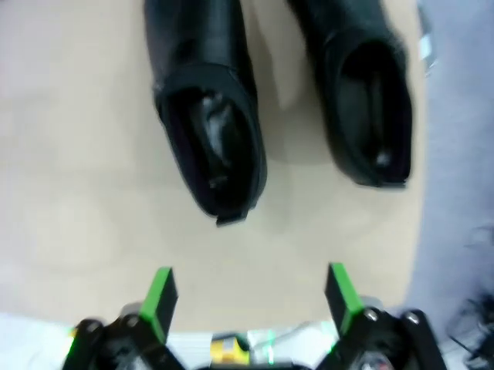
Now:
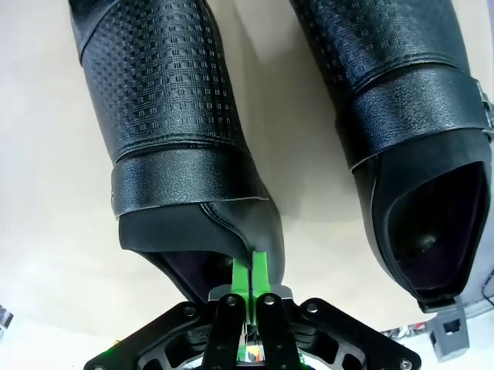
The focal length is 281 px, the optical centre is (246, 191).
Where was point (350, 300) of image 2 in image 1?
[319, 262]
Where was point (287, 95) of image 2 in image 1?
[275, 54]
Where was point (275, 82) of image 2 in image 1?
[268, 45]
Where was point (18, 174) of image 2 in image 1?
[41, 108]
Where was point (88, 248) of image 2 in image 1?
[84, 191]
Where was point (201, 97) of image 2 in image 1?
[230, 26]
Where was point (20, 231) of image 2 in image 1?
[18, 176]
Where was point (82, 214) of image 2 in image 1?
[91, 150]
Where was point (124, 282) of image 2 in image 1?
[108, 235]
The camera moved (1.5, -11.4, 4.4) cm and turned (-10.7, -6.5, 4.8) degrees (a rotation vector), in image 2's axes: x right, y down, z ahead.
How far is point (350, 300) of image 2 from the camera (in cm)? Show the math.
Same point in image 1: (319, 262)
Lens distortion: too large to triangulate
Depth ≈ 30.6 cm
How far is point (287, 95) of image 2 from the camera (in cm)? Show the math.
Same point in image 1: (275, 54)
Lens distortion: too large to triangulate
Depth ≈ 16.4 cm
